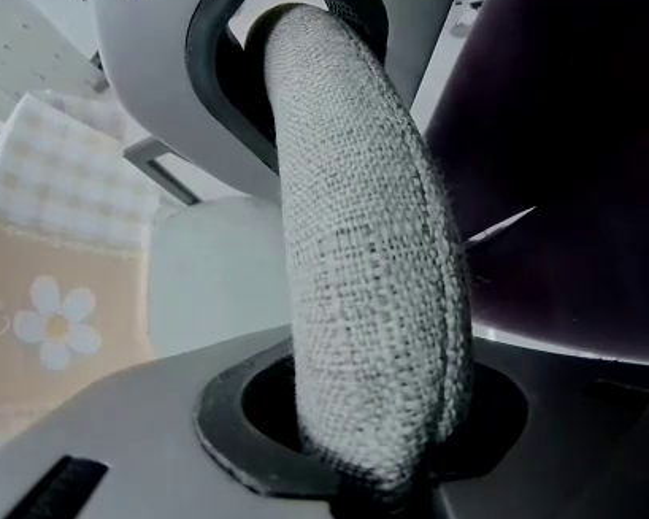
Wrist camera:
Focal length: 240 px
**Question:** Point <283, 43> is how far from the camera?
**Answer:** around 5.4 cm

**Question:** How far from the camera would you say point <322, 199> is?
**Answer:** around 5.0 cm

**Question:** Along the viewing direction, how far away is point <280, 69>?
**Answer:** around 5.6 cm

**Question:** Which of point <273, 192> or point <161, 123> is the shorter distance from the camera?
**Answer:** point <161, 123>

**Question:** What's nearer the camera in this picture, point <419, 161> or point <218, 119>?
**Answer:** point <419, 161>

